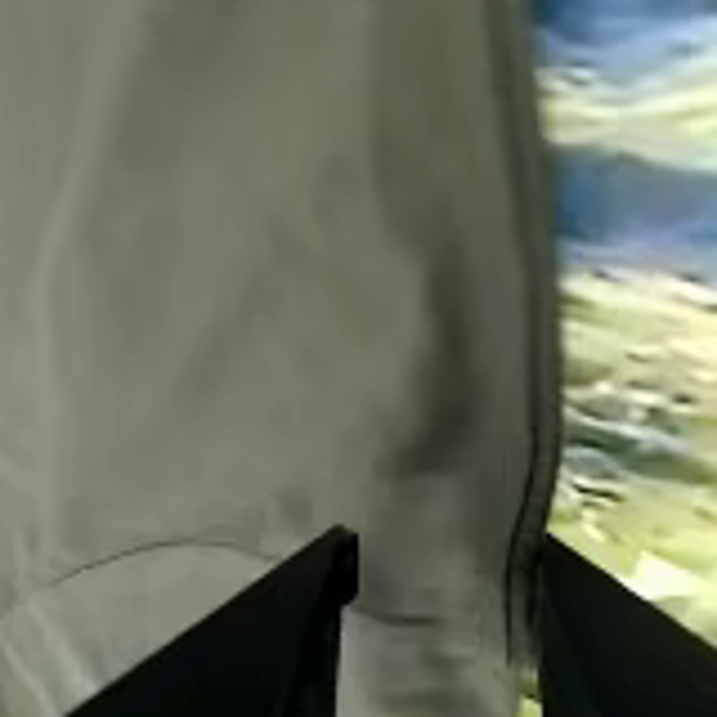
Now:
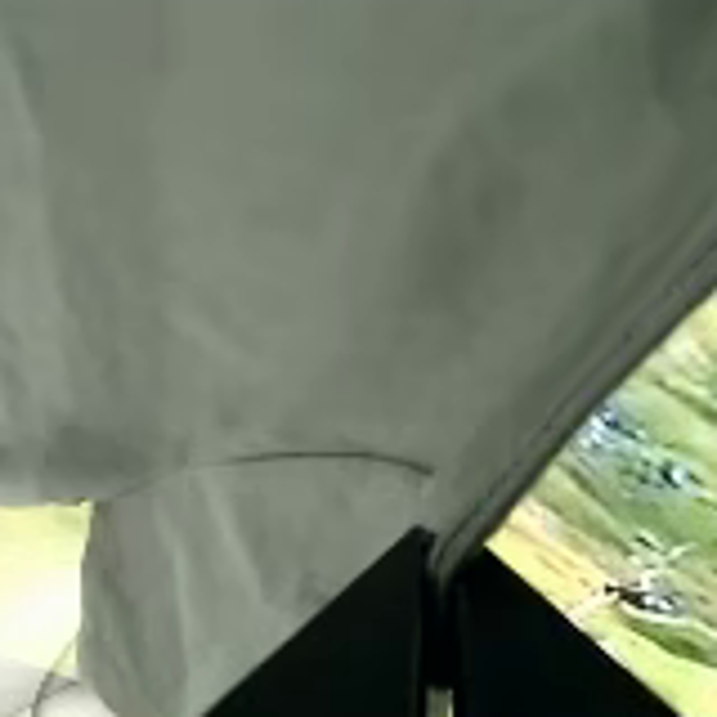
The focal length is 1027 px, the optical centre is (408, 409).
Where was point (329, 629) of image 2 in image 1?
on the gripper
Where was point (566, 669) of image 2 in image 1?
on the gripper
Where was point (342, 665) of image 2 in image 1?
on the gripper
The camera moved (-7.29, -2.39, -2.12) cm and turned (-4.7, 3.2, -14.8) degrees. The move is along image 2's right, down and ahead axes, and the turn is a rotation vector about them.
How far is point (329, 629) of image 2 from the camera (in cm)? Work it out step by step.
Same point in image 1: it moves with the camera, so can't triangulate
Estimated depth ≈ 14.9 cm
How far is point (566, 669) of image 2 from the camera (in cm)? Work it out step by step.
Same point in image 1: it moves with the camera, so can't triangulate
Estimated depth ≈ 13.7 cm
